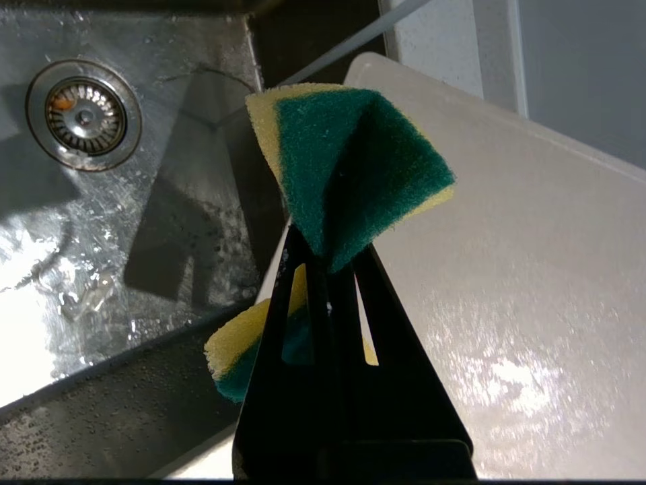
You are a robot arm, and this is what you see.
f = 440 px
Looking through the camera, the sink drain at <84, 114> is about 46.2 centimetres away.
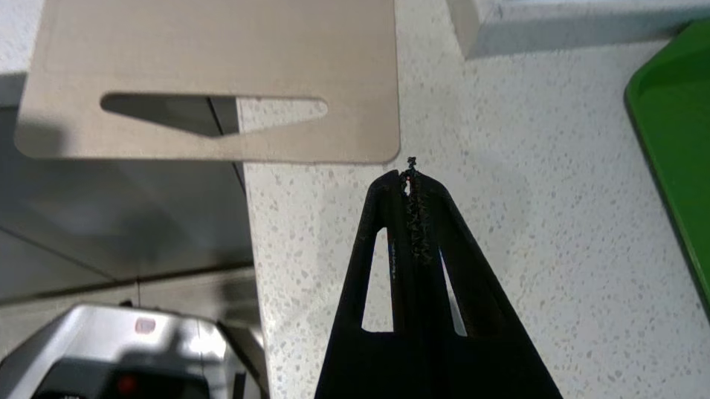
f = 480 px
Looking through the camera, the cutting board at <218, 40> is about 34.0 centimetres away.
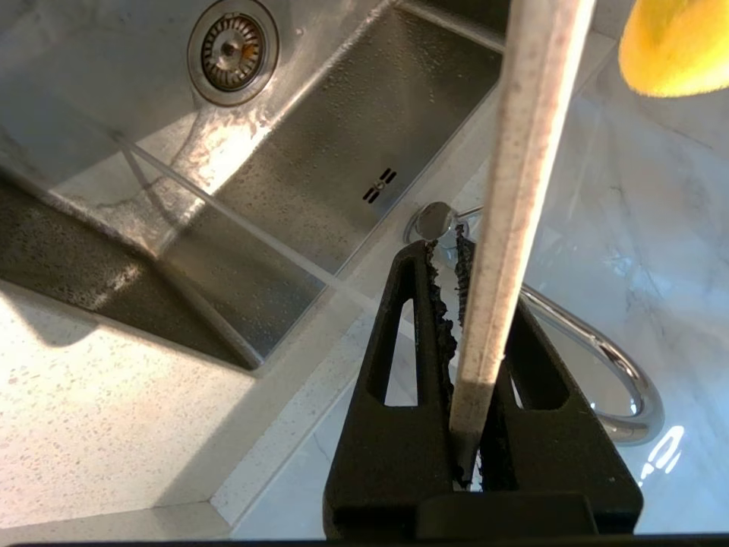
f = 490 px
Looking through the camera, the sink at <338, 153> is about 60.7 centimetres away.
